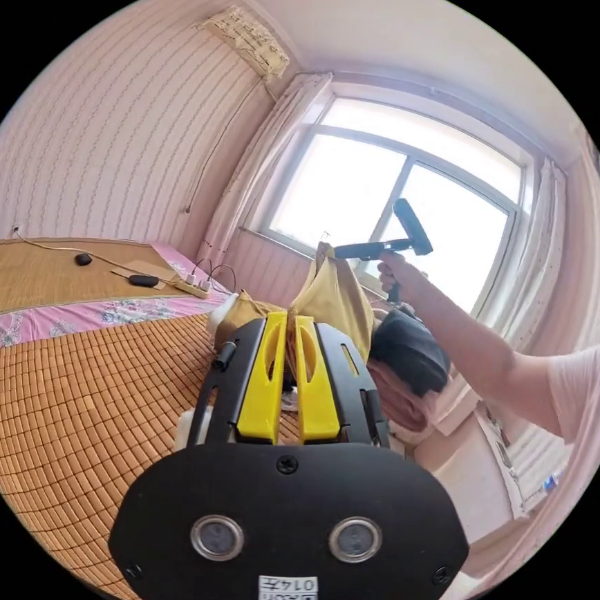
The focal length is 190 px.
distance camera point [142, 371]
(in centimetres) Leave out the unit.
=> 44.3
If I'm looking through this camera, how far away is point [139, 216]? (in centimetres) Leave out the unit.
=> 114.1
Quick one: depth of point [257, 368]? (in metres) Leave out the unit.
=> 0.079
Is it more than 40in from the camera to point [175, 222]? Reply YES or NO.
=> YES
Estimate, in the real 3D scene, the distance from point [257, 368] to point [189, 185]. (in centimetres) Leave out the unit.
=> 189.2
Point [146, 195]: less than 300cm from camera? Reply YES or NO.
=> YES
